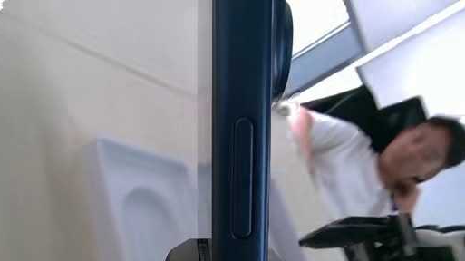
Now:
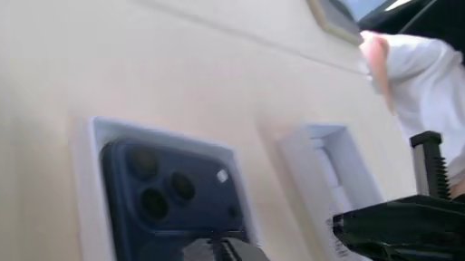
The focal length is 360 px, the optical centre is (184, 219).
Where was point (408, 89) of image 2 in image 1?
[327, 157]
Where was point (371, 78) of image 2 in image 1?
[295, 144]
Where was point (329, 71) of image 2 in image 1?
hidden
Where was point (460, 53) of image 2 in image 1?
[369, 137]
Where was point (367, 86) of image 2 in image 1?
[292, 150]
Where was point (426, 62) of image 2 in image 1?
[342, 138]
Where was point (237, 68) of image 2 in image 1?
[192, 122]
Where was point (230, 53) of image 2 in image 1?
[187, 110]
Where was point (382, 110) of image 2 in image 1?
[303, 171]
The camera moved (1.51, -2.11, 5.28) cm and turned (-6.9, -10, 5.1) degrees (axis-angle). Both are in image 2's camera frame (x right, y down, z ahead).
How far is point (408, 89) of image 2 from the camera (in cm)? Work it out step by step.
Same point in image 1: (327, 157)
Lens distortion: small
Without the rotation = (327, 157) rotated by (6.9, 10, -5.1) degrees = (403, 86)
Disparity in x = 403 - 408 = -5 px, too small to triangulate
Estimated depth ≈ 99.1 cm
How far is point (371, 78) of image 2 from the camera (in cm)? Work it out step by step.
Same point in image 1: (295, 144)
Lens distortion: small
Without the rotation = (295, 144) rotated by (6.9, 10, -5.1) degrees = (364, 76)
Disparity in x = 364 - 371 = -7 px, too small to triangulate
Estimated depth ≈ 54.3 cm
